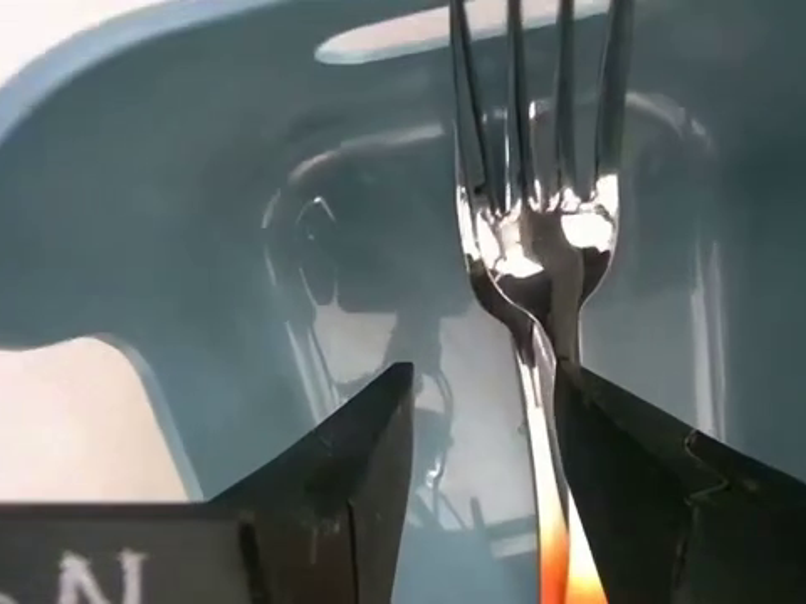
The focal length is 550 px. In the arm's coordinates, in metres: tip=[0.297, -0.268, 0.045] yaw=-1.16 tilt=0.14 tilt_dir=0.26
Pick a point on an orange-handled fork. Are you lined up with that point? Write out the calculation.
Orange-handled fork: pixel (536, 252)
Spot straight below the gripper: (481, 332)
Error right in the image ≈ 0.012 m
Error up in the image ≈ 0.023 m
Image right, in the arm's axes = (cos(yaw), sin(yaw)) = (cos(-1.16), sin(-1.16)) = (0.399, -0.917)
Image up, in the arm's axes = (-sin(yaw), cos(yaw)) = (0.917, 0.399)
Move = error right × image right + error up × image up = 0.012 × (0.399, -0.917) + 0.023 × (0.917, 0.399) = (0.026, -0.002) m
Goal = tip + move = (0.297, -0.268) + (0.026, -0.002) = (0.323, -0.270) m
Length of the move = √(0.026² + (-0.002)²) = 0.026 m
Lined up (within 0.02 m)? 0.026 ≥ 0.02, so no
